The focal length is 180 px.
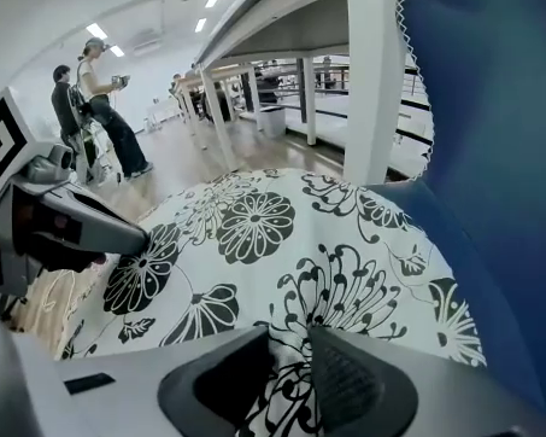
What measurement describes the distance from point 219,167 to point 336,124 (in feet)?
3.437

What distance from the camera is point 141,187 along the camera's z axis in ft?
5.072

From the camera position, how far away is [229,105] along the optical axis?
2805 millimetres

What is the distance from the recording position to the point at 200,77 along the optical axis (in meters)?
1.526

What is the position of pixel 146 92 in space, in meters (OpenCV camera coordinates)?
(-4.020, -4.024, 4.654)

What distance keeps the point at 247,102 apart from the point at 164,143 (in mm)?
1557

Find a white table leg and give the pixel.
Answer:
[376,64]

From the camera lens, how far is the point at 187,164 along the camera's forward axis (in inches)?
66.28

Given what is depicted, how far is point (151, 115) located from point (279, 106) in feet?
18.912

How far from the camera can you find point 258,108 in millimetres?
1982

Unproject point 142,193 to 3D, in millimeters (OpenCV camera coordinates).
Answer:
(-1130, -233, 1429)

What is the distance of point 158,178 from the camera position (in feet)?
5.294

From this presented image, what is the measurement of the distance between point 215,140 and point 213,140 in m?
0.020

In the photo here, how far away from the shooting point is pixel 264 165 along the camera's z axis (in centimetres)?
134.0

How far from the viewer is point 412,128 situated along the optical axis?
89.3 cm
